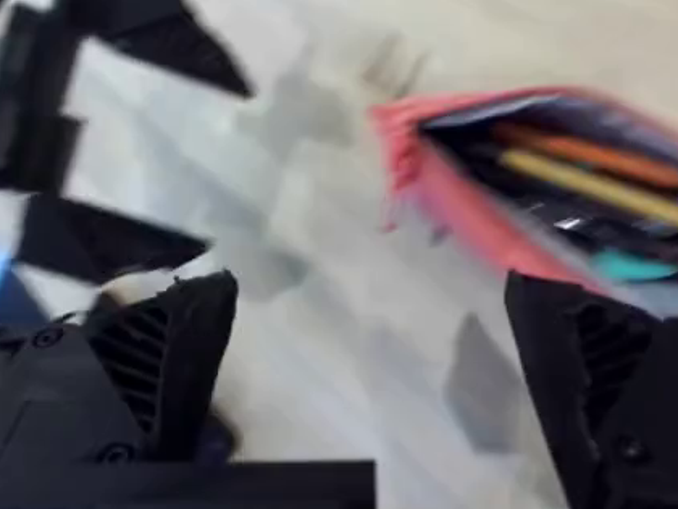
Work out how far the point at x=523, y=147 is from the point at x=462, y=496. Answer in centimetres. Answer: 22.8 cm.
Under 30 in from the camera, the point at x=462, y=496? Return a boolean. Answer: True
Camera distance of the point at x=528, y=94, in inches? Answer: 11.5 in.
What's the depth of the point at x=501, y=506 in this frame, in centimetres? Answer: 37.3 cm.
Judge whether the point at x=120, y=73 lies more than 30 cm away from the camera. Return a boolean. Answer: True
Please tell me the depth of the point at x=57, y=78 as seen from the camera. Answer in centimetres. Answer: 33.2 cm.
